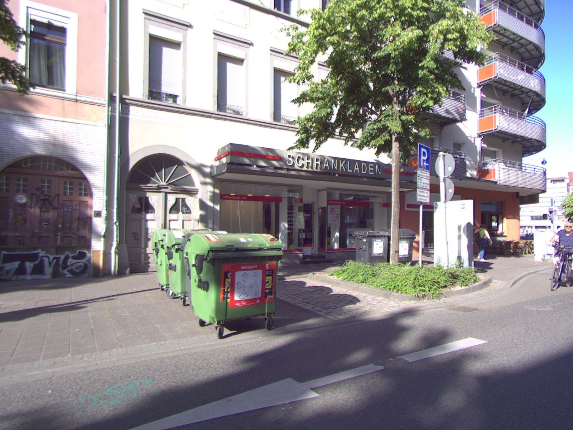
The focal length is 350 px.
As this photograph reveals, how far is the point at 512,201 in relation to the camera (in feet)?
75.5

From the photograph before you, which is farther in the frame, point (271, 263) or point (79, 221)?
point (79, 221)

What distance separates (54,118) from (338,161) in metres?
9.49

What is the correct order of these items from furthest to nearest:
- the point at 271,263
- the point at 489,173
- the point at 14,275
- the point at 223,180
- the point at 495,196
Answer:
1. the point at 495,196
2. the point at 489,173
3. the point at 223,180
4. the point at 14,275
5. the point at 271,263

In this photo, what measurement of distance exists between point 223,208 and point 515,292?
1088cm

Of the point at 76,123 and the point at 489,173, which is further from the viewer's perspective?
the point at 489,173

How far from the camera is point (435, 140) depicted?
744 inches

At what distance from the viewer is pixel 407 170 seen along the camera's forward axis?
51.7 feet

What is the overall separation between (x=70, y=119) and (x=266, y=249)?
8.42 meters

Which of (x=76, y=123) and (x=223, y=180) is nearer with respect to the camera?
(x=76, y=123)

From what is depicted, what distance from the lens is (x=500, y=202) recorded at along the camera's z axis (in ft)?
73.9

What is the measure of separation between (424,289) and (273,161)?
646 cm

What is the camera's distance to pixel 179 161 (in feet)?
40.1

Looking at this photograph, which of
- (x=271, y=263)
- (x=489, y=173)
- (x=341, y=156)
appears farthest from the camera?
(x=489, y=173)

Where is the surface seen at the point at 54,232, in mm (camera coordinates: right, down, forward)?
(-6827, 483, 10282)

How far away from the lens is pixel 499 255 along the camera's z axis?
18.0m

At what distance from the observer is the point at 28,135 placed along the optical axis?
9738mm

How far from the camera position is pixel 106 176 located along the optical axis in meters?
10.8

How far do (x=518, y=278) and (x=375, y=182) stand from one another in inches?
238

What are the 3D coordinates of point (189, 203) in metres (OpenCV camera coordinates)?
(-3.41, -0.39, 12.38)

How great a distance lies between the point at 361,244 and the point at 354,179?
2.83 metres

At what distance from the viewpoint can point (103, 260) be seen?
10.7 m

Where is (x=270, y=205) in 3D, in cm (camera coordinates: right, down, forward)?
(-73, -40, 1607)
